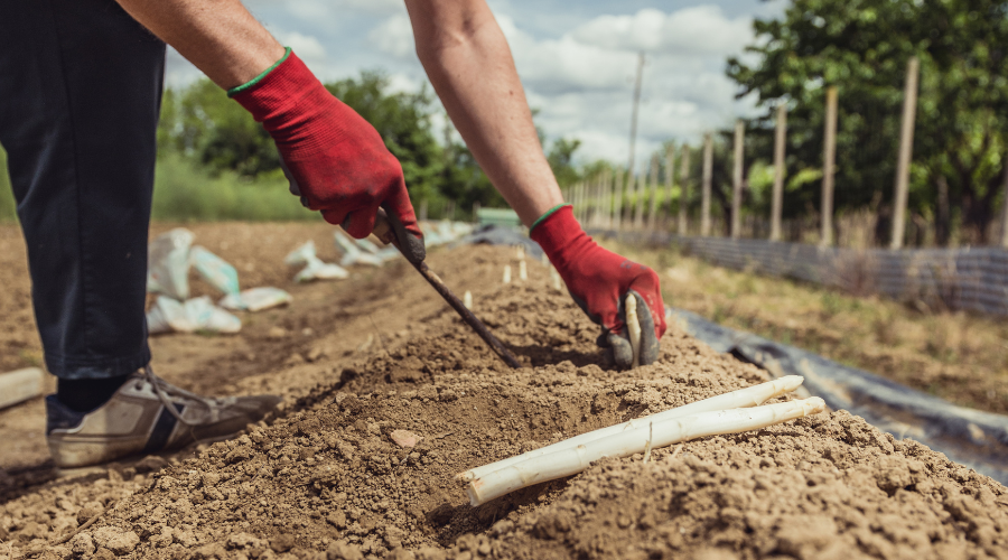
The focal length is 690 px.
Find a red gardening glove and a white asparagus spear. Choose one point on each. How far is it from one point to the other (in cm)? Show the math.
Red gardening glove: pixel (328, 150), depth ≈ 61.1 cm
White asparagus spear: pixel (634, 444), depth ≈ 47.1 cm
Difference across the image ≈ 33.2 cm
Depth difference = 61.1 - 47.1 = 14.0 cm
Straight-line distance = √(difference across the image² + depth difference²) = √(33.2² + 14.0²) = 36.0 cm
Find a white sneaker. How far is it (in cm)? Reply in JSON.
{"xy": [145, 421], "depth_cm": 78.3}
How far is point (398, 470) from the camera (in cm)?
54.3
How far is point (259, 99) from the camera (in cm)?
58.3
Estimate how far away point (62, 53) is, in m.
0.691
